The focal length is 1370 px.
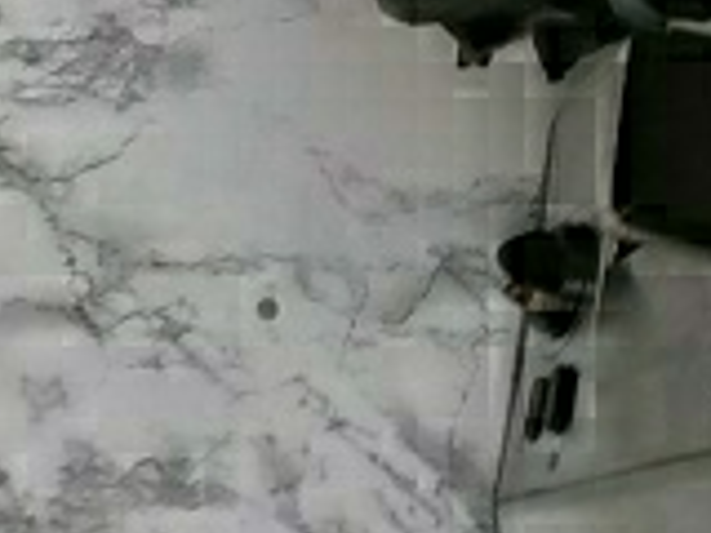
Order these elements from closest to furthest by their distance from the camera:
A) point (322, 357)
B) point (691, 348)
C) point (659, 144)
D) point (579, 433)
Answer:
point (659, 144) → point (691, 348) → point (579, 433) → point (322, 357)

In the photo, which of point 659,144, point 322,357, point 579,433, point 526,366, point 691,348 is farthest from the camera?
point 322,357

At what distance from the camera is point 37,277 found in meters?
0.364

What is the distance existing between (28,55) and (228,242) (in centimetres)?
7.6

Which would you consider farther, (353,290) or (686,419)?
(353,290)

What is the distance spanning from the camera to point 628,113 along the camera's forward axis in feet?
0.808

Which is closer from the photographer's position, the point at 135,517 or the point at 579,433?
the point at 579,433

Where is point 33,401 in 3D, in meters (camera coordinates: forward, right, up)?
(0.355, -0.084, -0.036)

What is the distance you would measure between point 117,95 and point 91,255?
0.154 ft

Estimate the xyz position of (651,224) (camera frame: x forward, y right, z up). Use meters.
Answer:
(0.244, 0.052, 0.007)

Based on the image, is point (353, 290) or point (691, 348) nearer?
point (691, 348)

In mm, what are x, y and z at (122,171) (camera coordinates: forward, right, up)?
(377, -64, 26)

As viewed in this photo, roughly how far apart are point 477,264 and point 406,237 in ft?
0.072

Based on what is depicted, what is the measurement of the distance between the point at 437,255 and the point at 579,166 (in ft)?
0.170

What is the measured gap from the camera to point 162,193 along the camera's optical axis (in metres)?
0.378

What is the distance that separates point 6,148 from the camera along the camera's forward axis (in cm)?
37.1

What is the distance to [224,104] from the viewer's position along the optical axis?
388 millimetres

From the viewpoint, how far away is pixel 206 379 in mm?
367

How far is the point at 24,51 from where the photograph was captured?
0.378 m

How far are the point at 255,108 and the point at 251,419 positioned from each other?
0.089 meters

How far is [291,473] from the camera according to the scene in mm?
366

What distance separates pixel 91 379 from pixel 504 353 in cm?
11.6

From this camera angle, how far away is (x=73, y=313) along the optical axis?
0.364 meters
